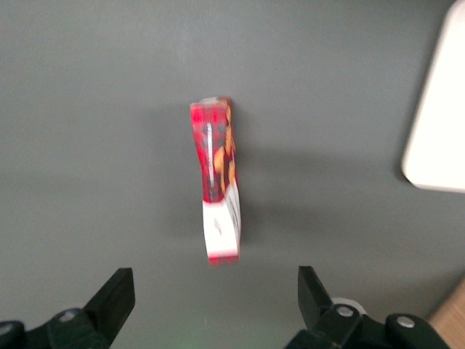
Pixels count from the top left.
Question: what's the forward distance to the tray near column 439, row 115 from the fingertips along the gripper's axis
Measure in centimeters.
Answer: Still 26.8 centimeters.

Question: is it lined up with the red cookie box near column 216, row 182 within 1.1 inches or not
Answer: yep

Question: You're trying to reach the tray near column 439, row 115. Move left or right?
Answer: Should be right.

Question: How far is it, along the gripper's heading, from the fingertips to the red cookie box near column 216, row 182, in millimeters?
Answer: 206 millimeters from the fingertips.

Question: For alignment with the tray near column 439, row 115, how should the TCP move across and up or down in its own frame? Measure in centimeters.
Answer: Move 31.7 centimeters to the right and 10.1 centimeters up.

